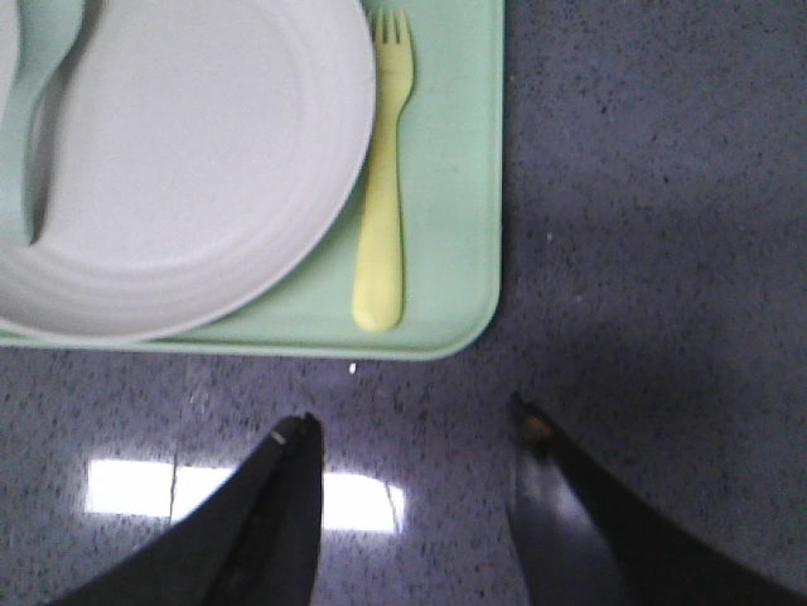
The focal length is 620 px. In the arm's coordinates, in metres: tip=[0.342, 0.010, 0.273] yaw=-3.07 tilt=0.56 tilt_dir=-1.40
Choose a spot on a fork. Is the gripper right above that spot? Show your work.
Fork: pixel (381, 190)
Where the gripper would land: (436, 431)
Error right in the picture ≈ -0.021 m
Error up in the picture ≈ 0.108 m
Picture right, in the arm's axes = (cos(yaw), sin(yaw)) = (cos(-3.07), sin(-3.07)) = (-0.997, -0.072)
Picture up, in the arm's axes = (-sin(yaw), cos(yaw)) = (0.072, -0.997)
Move = error right × picture right + error up × picture up = -0.021 × (-0.997, -0.072) + 0.108 × (0.072, -0.997) = (0.029, -0.106) m
Goal = tip + move = (0.342, 0.010) + (0.029, -0.106) = (0.371, -0.096) m
Length of the move = √(0.029² + (-0.106)²) = 0.110 m
Lined up (within 0.02 m)? 0.110 ≥ 0.02, so no
